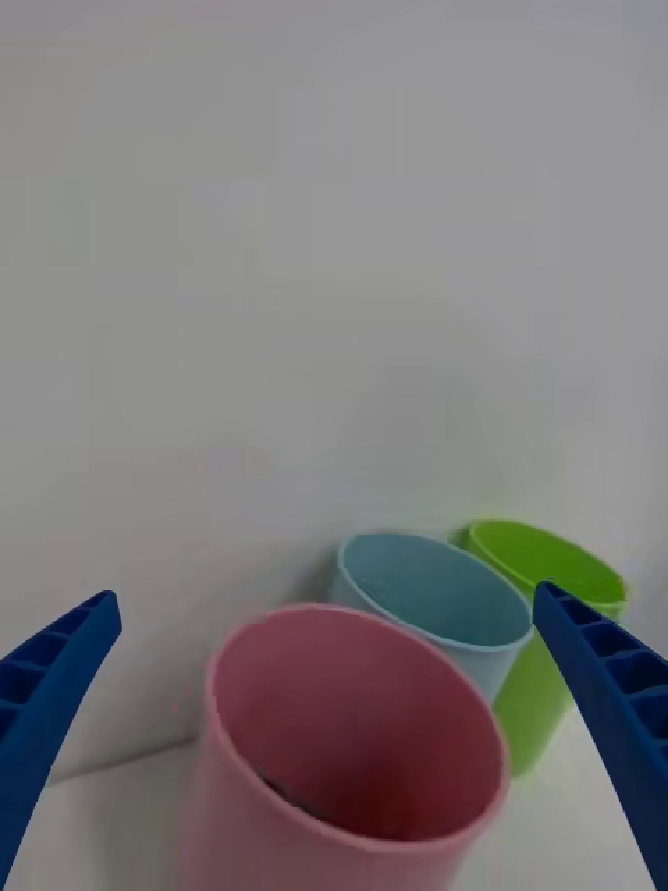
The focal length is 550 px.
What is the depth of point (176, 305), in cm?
34.5
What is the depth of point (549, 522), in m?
0.689
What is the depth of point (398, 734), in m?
0.375
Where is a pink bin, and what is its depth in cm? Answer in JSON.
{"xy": [350, 759], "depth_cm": 39.8}
